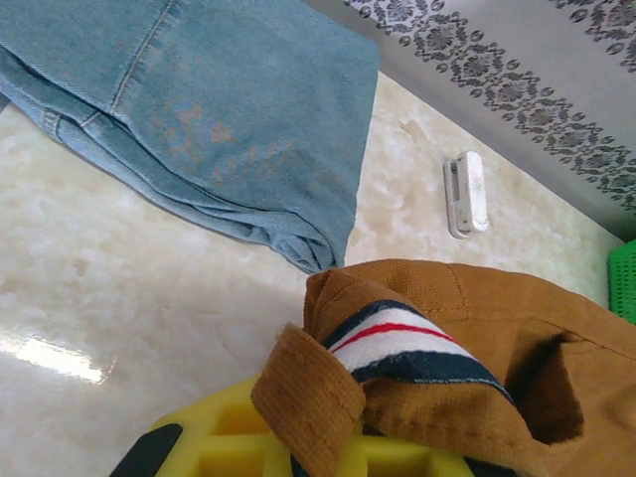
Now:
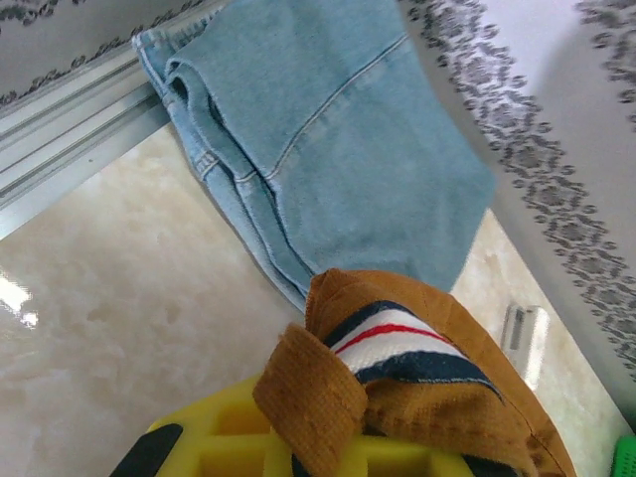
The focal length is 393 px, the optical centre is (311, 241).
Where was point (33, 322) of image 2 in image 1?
out of view
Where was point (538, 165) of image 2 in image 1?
[410, 13]
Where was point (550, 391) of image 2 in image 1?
[517, 230]
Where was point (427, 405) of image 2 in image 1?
on the gripper
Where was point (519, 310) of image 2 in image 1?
[452, 163]
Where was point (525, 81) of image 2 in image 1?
out of view
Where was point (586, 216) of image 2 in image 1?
[478, 43]
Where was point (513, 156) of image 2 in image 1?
[385, 15]
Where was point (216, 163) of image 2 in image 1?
[59, 118]
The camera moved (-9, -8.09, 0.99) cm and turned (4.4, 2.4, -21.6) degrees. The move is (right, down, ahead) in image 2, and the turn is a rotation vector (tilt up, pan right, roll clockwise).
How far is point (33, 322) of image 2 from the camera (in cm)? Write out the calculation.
Match in image 1: out of view, so can't triangulate
Estimated depth ~ 24.1 cm
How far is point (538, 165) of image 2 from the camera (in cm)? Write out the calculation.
Match in image 1: (410, 13)
Lens distortion: small
Without the rotation = (410, 13) rotated by (-4.4, -2.4, 21.6) degrees = (457, 100)
Parallax in x = 457 - 538 = -81 px
Pixels from centre = 457 - 311 = 146 px
Depth = (focal length * move right - pixels from centre * move ahead) / parallax = (393 * (-9) - 146 * 0.99) / (-81) = (-3537 - 144.54) / (-81) = -3681.54 / (-81) = 45.5 cm
